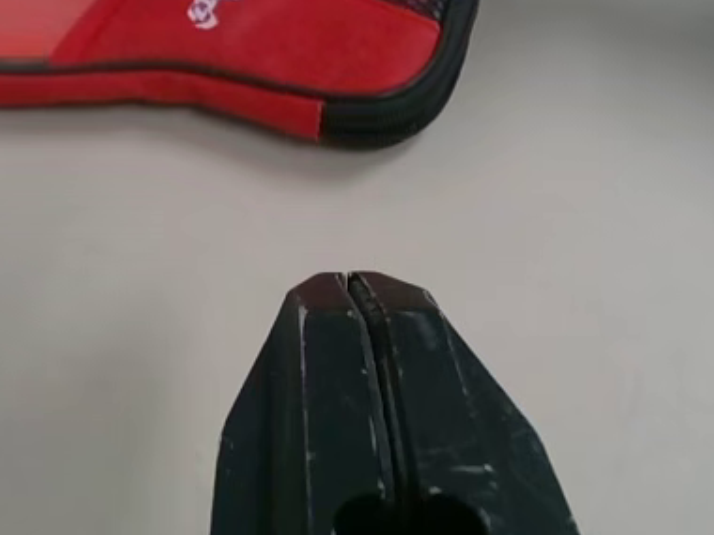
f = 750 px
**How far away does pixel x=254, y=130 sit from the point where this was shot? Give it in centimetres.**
approx. 24.5 cm

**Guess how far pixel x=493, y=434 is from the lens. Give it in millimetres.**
approx. 67 mm

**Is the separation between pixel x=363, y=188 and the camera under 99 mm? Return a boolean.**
false

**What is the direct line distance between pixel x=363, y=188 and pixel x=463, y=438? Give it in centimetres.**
approx. 17.7 cm

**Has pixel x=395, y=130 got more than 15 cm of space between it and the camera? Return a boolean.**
true

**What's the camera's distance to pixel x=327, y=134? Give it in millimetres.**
approx. 231 mm

